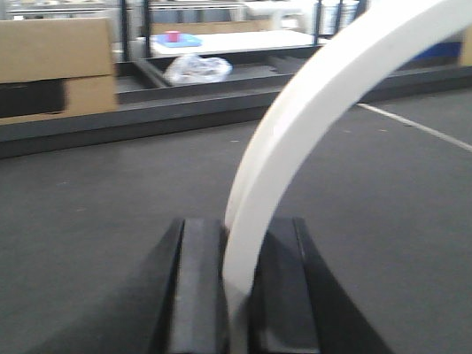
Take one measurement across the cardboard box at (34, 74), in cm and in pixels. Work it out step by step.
Actual size ≈ 20.2 cm
Opposite edges: (32, 19), (36, 119)
Apparent size = √((36 − 32)² + (119 − 19)²) = 100 px
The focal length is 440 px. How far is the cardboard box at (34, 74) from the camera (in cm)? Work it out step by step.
Distance from the camera = focal length × actual size ÷ apparent size = 440 × 20.2 ÷ 100 = 88.9 cm
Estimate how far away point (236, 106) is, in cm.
107.1
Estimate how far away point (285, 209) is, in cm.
76.0
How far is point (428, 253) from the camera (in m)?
0.652
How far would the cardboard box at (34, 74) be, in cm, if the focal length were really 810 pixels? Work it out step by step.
Distance from the camera = focal length × actual size ÷ apparent size = 810 × 20.2 ÷ 100 = 163.6 cm
